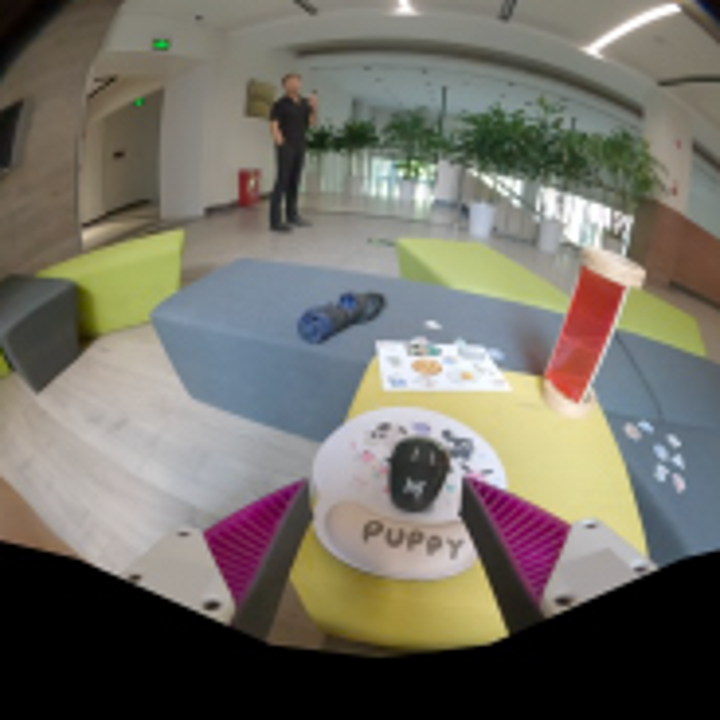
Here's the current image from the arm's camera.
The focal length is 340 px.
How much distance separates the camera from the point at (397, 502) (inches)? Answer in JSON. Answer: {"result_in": 12.9}
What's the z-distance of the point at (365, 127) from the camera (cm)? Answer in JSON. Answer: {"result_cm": 524.7}
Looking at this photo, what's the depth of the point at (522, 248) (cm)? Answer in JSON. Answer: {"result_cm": 356.1}
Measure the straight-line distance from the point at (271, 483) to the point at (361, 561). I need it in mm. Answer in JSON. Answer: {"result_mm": 626}
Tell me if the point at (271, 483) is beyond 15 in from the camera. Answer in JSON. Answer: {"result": true}
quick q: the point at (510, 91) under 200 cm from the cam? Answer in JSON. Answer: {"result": false}
